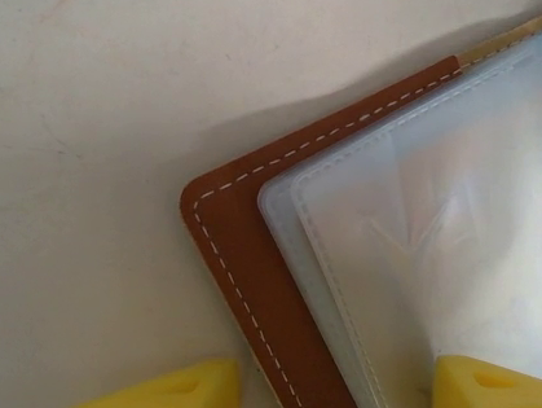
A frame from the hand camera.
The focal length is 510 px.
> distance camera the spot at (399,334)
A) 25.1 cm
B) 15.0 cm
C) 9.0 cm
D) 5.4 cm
C)
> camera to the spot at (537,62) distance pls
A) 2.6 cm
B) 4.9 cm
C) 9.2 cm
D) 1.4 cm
C)
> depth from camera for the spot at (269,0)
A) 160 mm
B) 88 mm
B)
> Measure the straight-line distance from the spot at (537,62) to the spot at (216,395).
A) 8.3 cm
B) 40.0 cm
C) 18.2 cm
A)
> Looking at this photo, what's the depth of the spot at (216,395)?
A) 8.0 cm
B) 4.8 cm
A)
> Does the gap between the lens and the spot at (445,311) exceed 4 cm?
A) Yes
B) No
A)
